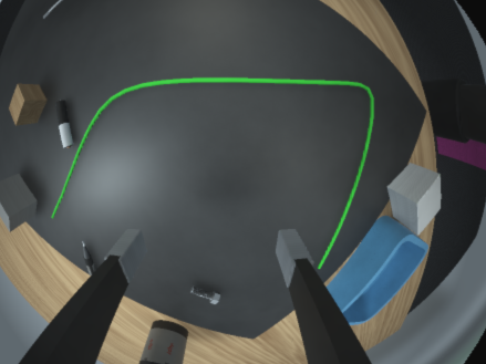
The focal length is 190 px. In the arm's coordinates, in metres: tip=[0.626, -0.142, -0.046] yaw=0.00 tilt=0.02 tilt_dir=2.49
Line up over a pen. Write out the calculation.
Pen: pixel (89, 260)
Going straight down, the gripper lands at: (215, 206)
Error right in the image ≈ -0.149 m
Error up in the image ≈ -0.069 m
Image right, in the arm's axes = (cos(yaw), sin(yaw)) = (cos(0.00), sin(0.00)) = (1.000, 0.000)
Image up, in the arm's axes = (-sin(yaw), cos(yaw)) = (0.000, 1.000)
Move = error right × image right + error up × image up = -0.149 × (1.000, 0.000) + (-0.069) × (0.000, 1.000) = (-0.149, -0.069) m
Goal = tip + move = (0.626, -0.142) + (-0.149, -0.069) = (0.477, -0.211) m
Length of the move = √((-0.149)² + (-0.069)²) = 0.164 m
Lined up before moving (within 0.02 m)? 0.164 ≥ 0.02, so no
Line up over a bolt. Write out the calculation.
Bolt: pixel (206, 293)
Going straight down, the gripper lands at: (215, 206)
Error right in the image ≈ -0.012 m
Error up in the image ≈ -0.095 m
Image right, in the arm's axes = (cos(yaw), sin(yaw)) = (cos(0.00), sin(0.00)) = (1.000, 0.000)
Image up, in the arm's axes = (-sin(yaw), cos(yaw)) = (0.000, 1.000)
Move = error right × image right + error up × image up = -0.012 × (1.000, 0.000) + (-0.095) × (0.000, 1.000) = (-0.012, -0.095) m
Goal = tip + move = (0.626, -0.142) + (-0.012, -0.095) = (0.614, -0.237) m
Length of the move = √((-0.012)² + (-0.095)²) = 0.096 m
Lined up before moving (within 0.02 m)? 0.096 ≥ 0.02, so no
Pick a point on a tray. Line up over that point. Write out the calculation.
Tray: pixel (371, 266)
Going straight down, the gripper lands at: (215, 206)
Error right in the image ≈ 0.148 m
Error up in the image ≈ -0.057 m
Image right, in the arm's axes = (cos(yaw), sin(yaw)) = (cos(0.00), sin(0.00)) = (1.000, 0.000)
Image up, in the arm's axes = (-sin(yaw), cos(yaw)) = (0.000, 1.000)
Move = error right × image right + error up × image up = 0.148 × (1.000, 0.000) + (-0.057) × (0.000, 1.000) = (0.148, -0.057) m
Goal = tip + move = (0.626, -0.142) + (0.148, -0.057) = (0.774, -0.199) m
Length of the move = √(0.148² + (-0.057)²) = 0.159 m
Lined up before moving (within 0.02 m)? 0.159 ≥ 0.02, so no
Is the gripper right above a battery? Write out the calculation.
Battery: pixel (63, 124)
Going straight down, the gripper lands at: (215, 206)
Error right in the image ≈ -0.131 m
Error up in the image ≈ 0.078 m
Image right, in the arm's axes = (cos(yaw), sin(yaw)) = (cos(0.00), sin(0.00)) = (1.000, 0.000)
Image up, in the arm's axes = (-sin(yaw), cos(yaw)) = (0.000, 1.000)
Move = error right × image right + error up × image up = -0.131 × (1.000, 0.000) + 0.078 × (0.000, 1.000) = (-0.131, 0.078) m
Goal = tip + move = (0.626, -0.142) + (-0.131, 0.078) = (0.495, -0.064) m
Length of the move = √((-0.131)² + 0.078²) = 0.152 m
Lined up (within 0.02 m)? 0.152 ≥ 0.02, so no
